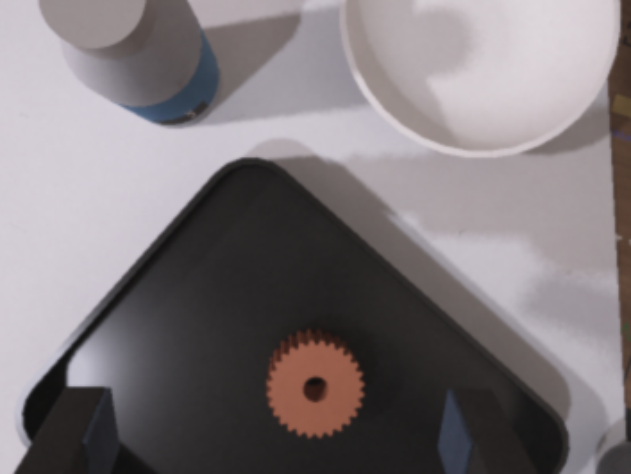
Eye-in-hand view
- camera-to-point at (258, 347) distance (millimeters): 268
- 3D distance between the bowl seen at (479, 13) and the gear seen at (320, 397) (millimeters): 205
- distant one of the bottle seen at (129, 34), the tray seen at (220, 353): tray
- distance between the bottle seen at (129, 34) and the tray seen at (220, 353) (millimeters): 168
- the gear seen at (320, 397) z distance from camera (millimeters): 254
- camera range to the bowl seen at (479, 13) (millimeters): 260
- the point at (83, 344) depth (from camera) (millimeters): 262
